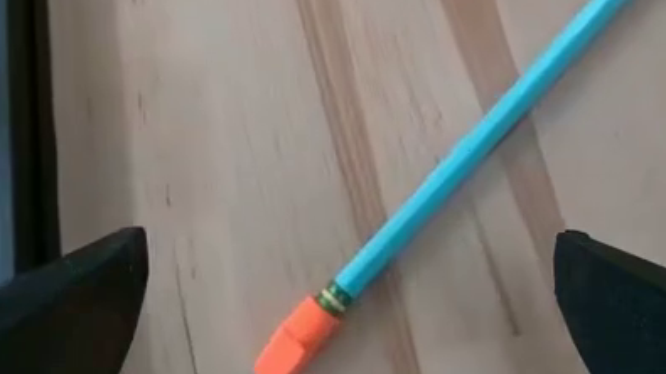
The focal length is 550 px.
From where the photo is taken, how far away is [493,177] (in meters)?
0.145

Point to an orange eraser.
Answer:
(297, 342)

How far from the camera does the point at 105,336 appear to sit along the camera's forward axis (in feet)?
0.288

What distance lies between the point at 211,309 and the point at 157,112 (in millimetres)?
62

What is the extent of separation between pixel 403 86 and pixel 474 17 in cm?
2.8

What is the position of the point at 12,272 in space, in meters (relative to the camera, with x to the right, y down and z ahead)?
(-0.088, 0.023, 0.147)

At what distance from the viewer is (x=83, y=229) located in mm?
160

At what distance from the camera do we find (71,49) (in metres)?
0.174

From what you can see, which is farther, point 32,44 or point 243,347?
point 32,44

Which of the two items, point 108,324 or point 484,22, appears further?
point 484,22

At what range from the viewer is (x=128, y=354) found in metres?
0.151

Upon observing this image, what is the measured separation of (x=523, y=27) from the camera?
152mm

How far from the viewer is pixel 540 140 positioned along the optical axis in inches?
5.71

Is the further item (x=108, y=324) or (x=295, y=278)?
(x=295, y=278)

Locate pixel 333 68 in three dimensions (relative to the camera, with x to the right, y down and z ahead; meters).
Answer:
(0.000, -0.035, 0.158)

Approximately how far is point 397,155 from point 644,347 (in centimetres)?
7.8

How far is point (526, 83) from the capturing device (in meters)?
0.144

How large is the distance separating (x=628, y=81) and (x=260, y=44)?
0.102 metres
